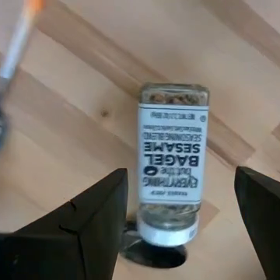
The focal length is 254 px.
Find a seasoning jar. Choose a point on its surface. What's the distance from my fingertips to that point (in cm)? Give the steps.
Where the fingertips would meet: at (187, 181), depth ≈ 10.9 cm
Seasoning jar: at (172, 167), depth ≈ 15.9 cm
Ahead = object depth − fingertip depth = 15.9 − 10.9 = 5.0 cm
Right of the fingertips ≈ -0.5 cm
Down from the fingertips ≈ 0.0 cm
Total distance = √(ahead² + right² + down²) = √(5.0² + (-0.5)² + 0.0²) = 5.0 cm
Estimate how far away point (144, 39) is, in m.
0.177
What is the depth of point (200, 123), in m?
0.150
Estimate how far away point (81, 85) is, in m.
0.186
